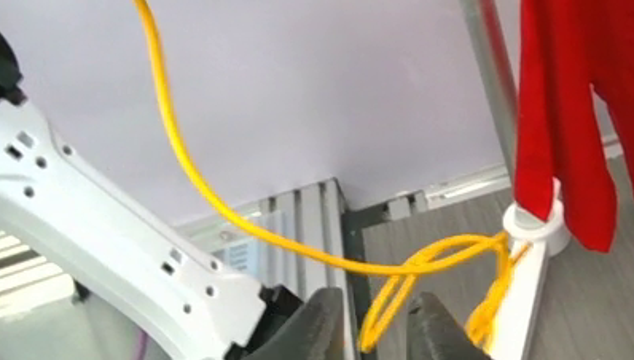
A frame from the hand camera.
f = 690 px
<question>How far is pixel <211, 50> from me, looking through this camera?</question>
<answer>685 millimetres</answer>
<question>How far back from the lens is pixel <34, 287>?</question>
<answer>829 millimetres</answer>
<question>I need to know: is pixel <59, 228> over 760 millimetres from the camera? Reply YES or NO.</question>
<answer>NO</answer>
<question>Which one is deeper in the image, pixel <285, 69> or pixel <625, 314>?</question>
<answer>Pixel <285, 69></answer>
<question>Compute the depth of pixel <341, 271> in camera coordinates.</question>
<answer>667 millimetres</answer>
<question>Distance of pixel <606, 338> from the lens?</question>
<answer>510 millimetres</answer>
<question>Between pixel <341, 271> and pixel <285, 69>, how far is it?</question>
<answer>207 millimetres</answer>
